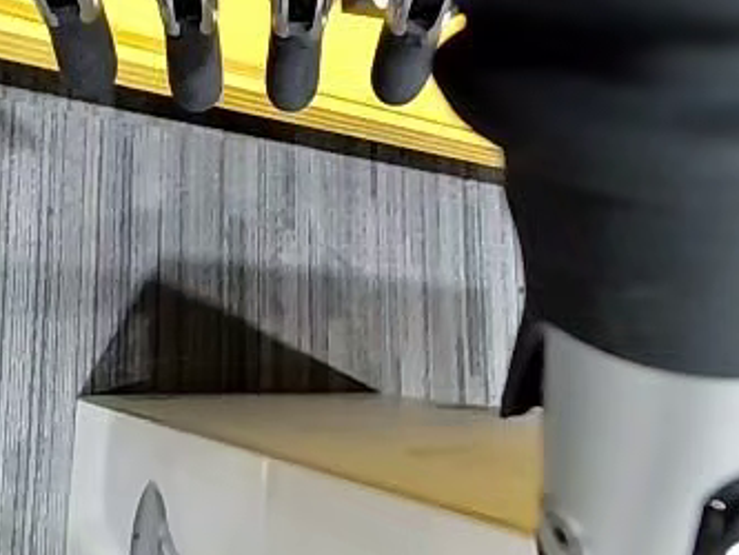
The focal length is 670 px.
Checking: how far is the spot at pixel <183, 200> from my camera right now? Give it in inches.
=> 24 inches
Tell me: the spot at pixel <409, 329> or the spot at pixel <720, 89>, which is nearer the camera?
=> The spot at pixel <720, 89>
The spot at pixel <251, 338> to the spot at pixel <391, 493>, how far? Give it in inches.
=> 17 inches
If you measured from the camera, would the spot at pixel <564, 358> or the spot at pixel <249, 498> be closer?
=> The spot at pixel <564, 358>
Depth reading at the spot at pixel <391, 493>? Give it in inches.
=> 9 inches
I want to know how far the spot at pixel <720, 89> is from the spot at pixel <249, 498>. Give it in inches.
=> 11 inches
